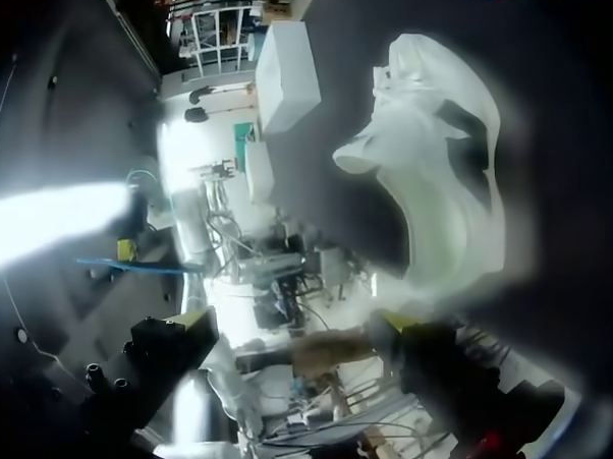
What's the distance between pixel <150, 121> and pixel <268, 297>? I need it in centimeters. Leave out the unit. 469.7
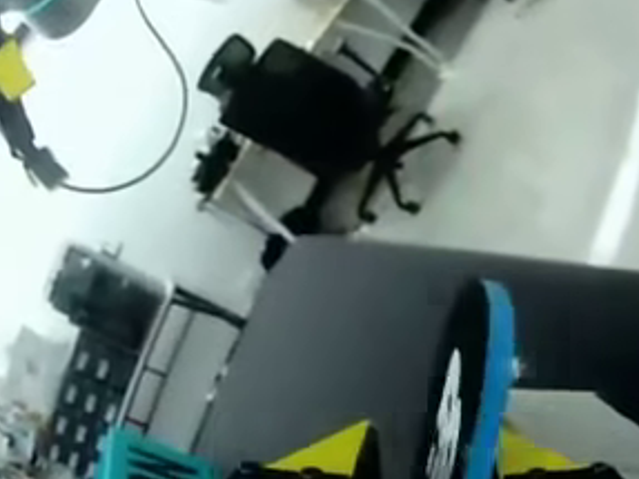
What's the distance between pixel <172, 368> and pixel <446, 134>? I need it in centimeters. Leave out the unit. 221.9
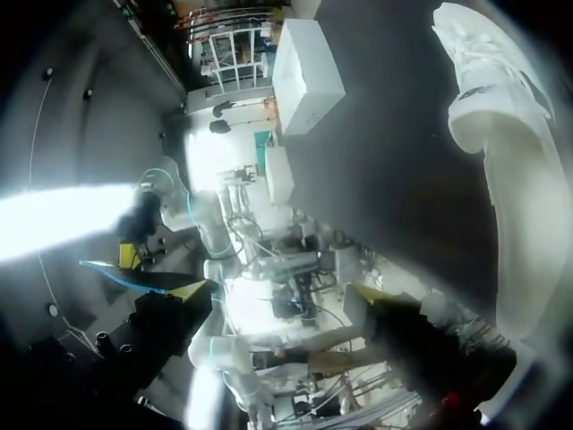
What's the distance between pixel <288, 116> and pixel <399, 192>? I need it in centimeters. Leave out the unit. 42.2
